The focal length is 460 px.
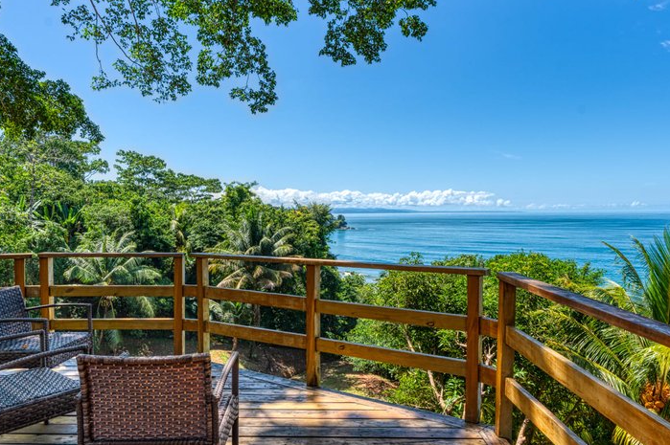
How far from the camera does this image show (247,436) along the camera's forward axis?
2.80 meters

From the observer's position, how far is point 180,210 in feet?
90.6

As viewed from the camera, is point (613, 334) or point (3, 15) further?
point (613, 334)

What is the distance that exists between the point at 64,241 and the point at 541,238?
65995mm

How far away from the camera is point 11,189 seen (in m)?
21.0

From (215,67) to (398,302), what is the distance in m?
11.0

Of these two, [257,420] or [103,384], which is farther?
[257,420]

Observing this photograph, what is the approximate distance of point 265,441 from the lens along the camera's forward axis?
274 cm

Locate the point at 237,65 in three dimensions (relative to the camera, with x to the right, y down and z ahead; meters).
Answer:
(-1.36, -2.15, 6.31)

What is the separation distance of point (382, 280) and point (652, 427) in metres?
17.1

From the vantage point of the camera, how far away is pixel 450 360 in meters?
3.10

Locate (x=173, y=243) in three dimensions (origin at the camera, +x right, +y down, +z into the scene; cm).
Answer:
(-932, 123, 2615)

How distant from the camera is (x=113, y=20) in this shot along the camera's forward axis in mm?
6352

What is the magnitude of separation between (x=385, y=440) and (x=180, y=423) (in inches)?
53.3

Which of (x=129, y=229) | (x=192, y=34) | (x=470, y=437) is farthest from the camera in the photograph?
(x=129, y=229)

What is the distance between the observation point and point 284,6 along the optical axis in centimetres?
598

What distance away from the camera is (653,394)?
6.21 m

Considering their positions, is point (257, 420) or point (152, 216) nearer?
point (257, 420)

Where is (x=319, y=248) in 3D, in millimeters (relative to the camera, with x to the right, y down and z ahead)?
(-1003, 1605, 28085)

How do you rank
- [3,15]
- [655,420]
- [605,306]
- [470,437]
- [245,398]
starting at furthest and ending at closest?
[3,15], [245,398], [470,437], [605,306], [655,420]

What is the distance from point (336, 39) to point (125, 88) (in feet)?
10.6

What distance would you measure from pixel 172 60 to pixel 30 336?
454 centimetres

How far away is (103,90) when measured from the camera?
659 cm
